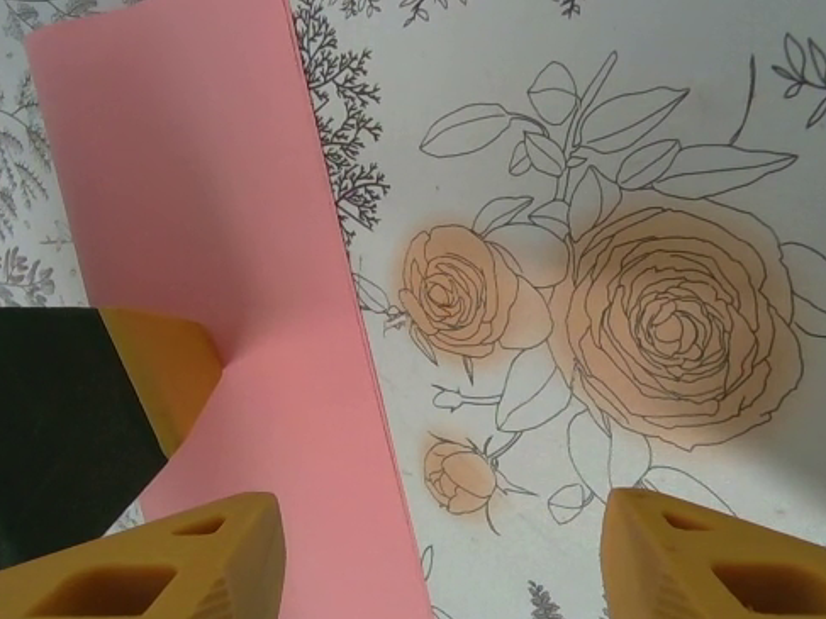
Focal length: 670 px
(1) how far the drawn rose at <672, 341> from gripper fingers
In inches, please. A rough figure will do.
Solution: 2 in.
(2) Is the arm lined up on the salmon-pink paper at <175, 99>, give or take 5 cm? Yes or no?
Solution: No.
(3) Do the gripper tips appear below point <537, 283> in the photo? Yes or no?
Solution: Yes.
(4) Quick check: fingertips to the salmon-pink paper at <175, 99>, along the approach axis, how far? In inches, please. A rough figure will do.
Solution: 4 in.
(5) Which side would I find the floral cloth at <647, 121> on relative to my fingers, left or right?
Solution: Right.
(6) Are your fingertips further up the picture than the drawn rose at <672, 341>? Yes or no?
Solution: No.
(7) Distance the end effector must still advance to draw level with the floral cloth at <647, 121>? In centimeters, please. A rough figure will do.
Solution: 3 cm.
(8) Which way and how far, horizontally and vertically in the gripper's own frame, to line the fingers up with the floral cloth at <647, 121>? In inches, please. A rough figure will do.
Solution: Right: 1 in / up: 2 in.
